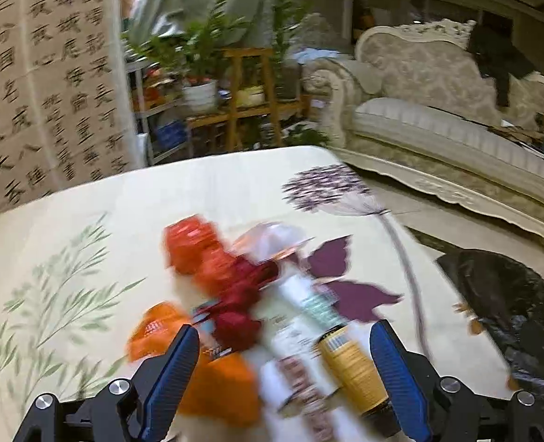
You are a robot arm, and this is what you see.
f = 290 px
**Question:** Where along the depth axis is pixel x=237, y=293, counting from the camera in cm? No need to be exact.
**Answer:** Around 17 cm

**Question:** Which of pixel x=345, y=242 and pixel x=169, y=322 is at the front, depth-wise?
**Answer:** Pixel x=169, y=322

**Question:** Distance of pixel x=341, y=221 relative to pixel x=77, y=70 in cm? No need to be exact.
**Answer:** Around 95 cm

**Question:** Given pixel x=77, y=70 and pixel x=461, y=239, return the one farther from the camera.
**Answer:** Pixel x=461, y=239

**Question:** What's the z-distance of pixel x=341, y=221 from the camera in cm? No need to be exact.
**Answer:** Around 28 cm

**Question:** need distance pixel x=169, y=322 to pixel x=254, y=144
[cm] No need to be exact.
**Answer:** Around 131 cm

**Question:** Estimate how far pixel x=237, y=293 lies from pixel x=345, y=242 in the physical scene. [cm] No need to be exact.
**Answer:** Around 13 cm

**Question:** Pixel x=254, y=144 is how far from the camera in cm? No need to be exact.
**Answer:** Around 139 cm

